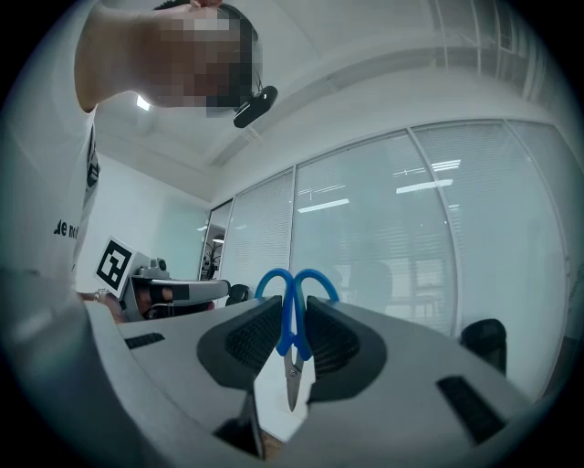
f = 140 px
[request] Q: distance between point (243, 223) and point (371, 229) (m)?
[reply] approximately 1.321 m
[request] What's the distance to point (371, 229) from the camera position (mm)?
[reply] approximately 777 mm
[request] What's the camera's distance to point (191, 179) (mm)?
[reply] approximately 2158 mm
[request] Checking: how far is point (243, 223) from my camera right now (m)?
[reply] approximately 1.556 m
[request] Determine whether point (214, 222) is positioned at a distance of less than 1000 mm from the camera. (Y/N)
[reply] N
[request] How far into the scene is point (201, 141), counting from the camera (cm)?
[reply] approximately 203.4 cm
